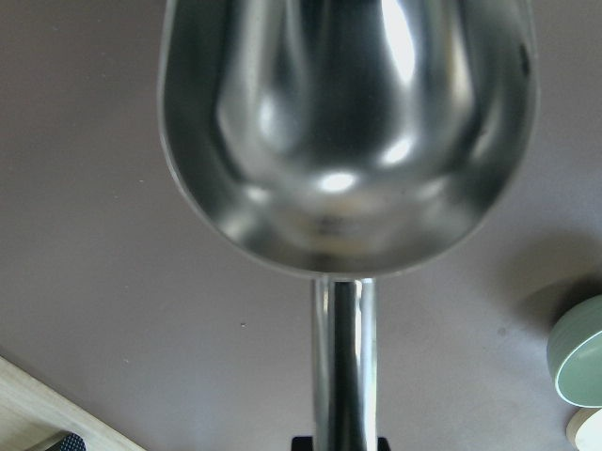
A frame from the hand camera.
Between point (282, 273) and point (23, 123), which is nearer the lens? point (23, 123)
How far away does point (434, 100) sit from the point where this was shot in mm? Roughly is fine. 129
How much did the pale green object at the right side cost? The photo can't tell us what the pale green object cost.
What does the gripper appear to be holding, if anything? It appears to be holding a shiny metal scoop by its handle.
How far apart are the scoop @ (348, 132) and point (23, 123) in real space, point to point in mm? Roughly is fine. 272
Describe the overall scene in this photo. A shiny metal scoop with a straight handle fills the upper middle of the view, above a plain grey-brown surface. A pale green, cup-like object and part of a whitish item sit at the lower right. A light wooden edge with a dark object beside it shows in the lower left corner.
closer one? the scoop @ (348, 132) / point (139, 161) scoop @ (348, 132)
